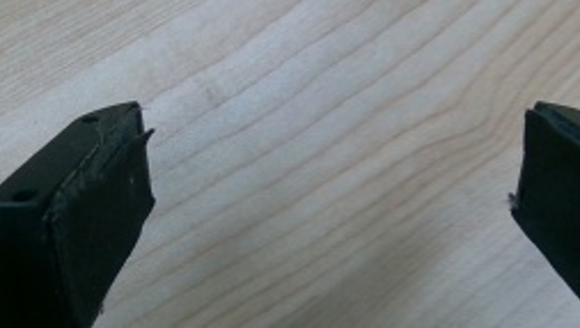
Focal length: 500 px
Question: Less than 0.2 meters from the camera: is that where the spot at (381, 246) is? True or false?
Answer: true

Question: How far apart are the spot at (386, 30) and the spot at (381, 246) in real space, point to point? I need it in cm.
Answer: roughly 6.2 centimeters

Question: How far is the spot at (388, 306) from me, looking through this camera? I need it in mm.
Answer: roughly 118 millimeters

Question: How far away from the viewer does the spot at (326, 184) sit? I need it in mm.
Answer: roughly 127 millimeters

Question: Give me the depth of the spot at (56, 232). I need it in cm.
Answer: roughly 7.0 centimeters

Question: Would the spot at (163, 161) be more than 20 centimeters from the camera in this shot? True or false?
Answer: false

